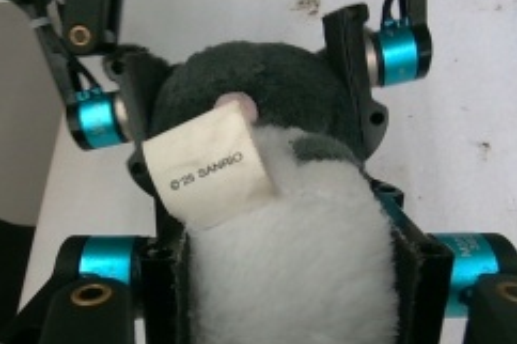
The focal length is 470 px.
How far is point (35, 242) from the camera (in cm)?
26.4
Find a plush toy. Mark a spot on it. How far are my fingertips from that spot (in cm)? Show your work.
Where the fingertips would meet: pixel (262, 225), depth ≈ 11.2 cm
Plush toy: pixel (291, 263), depth ≈ 7.9 cm
Forward = object depth − fingertip depth = 7.9 − 11.2 = -3.3 cm
Right of the fingertips ≈ 0.2 cm
Down from the fingertips ≈ 0.5 cm
Distance = √(forward² + right² + down²) = √((-3.3)² + 0.2² + 0.5²) = 3.3 cm
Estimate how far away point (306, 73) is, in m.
0.099
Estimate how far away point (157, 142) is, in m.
0.083
